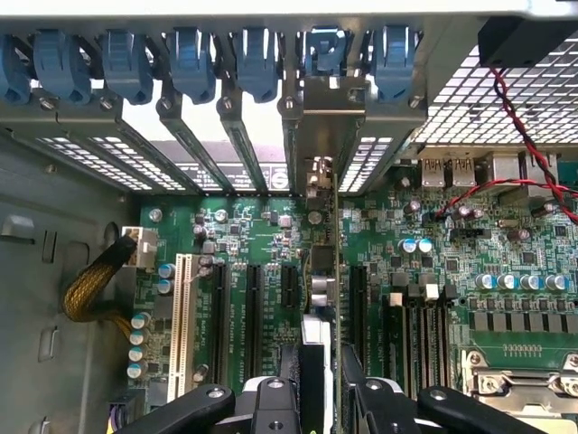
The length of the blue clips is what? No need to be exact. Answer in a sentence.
I make the blue clips about 22 millimeters.
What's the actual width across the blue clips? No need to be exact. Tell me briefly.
roughly 11 millimeters
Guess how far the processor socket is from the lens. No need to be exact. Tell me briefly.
198 millimeters, roughly.
